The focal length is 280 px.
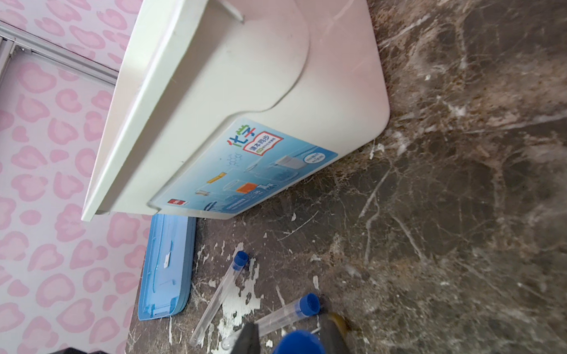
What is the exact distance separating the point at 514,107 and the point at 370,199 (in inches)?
4.14

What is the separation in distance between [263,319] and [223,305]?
0.10 metres

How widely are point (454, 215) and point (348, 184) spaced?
0.294ft

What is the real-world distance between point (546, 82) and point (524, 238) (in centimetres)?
8.1

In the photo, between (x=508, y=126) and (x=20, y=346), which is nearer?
(x=508, y=126)

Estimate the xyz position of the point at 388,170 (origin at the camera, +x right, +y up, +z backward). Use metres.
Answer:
(0.082, 0.004, -0.216)

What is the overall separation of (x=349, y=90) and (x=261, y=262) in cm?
21.2

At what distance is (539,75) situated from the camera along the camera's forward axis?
0.15 metres

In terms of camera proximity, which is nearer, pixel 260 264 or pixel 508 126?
pixel 508 126

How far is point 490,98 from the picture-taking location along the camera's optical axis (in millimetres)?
171

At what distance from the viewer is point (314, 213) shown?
0.27 m

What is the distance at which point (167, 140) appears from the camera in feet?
0.62

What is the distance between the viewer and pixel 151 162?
0.705 ft

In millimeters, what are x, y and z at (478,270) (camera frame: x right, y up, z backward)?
(110, -50, -155)

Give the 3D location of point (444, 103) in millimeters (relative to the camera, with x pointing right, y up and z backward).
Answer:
(112, 48, -193)

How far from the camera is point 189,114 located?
167 millimetres

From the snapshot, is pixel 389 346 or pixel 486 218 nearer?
pixel 486 218

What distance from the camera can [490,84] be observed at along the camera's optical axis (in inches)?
6.79

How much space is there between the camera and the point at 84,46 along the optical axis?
2.303 ft

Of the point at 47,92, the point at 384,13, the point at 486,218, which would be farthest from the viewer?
the point at 47,92

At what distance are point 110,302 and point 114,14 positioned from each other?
2.142ft

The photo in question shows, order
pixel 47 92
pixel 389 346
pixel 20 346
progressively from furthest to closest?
pixel 47 92 → pixel 20 346 → pixel 389 346

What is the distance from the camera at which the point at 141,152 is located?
19.7 centimetres
